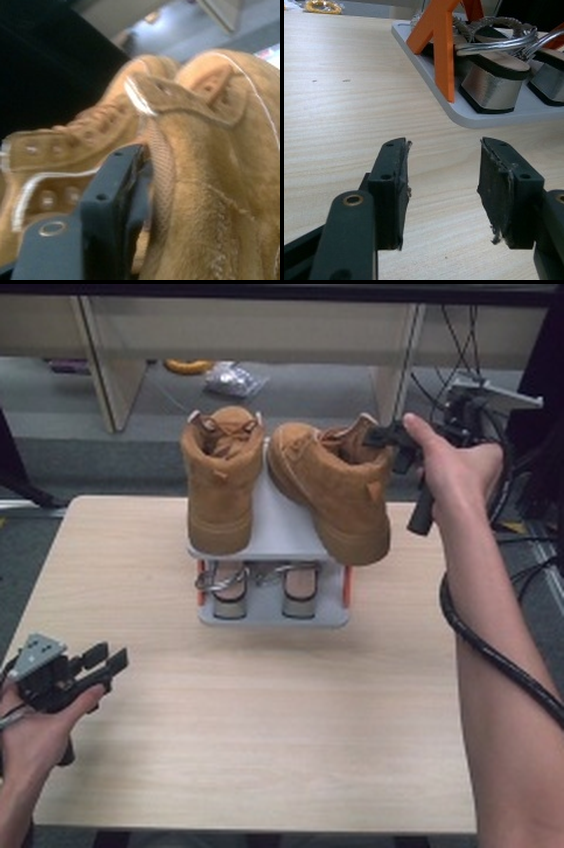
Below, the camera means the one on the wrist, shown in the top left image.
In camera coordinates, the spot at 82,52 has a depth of 1.30 meters.
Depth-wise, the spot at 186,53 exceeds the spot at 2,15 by 0.92 meters.
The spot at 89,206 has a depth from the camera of 0.08 meters.
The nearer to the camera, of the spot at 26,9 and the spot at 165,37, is the spot at 26,9.
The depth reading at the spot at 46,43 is 1.24 meters.
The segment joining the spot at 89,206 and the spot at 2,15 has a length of 1.25 meters.
